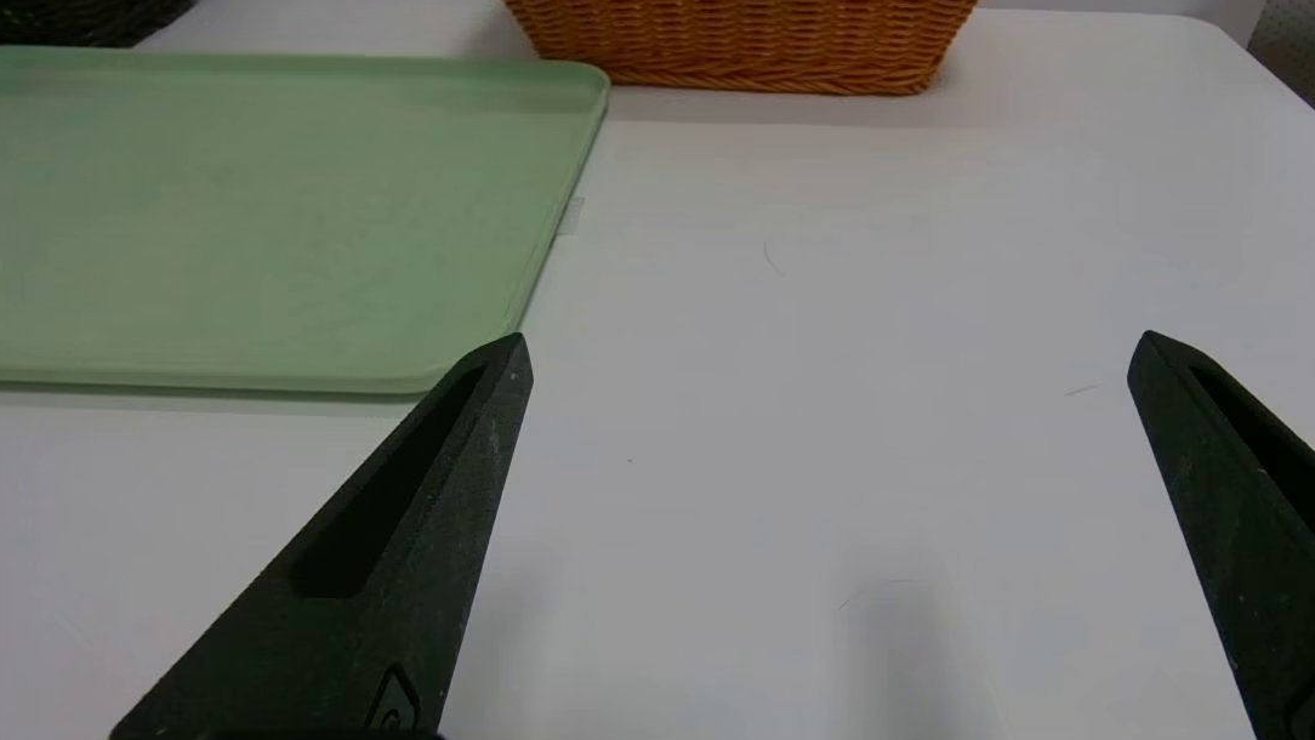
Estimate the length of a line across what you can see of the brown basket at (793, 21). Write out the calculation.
True size ≈ 23.5 cm
Edges: (519, 22), (962, 22)
Size in pixels = 962 - 519 = 443 px
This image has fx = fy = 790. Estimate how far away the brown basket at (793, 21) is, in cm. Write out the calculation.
Distance from the camera = focal length · true size / size in pixels = 790 · 23.5 / 443 = 41.9 cm
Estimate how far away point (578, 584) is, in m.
0.210
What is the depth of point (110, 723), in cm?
18.2
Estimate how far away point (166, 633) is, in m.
0.198
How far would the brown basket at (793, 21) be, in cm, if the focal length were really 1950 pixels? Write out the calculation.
Distance from the camera = focal length · true size / size in pixels = 1950 · 23.5 / 443 = 103.4 cm
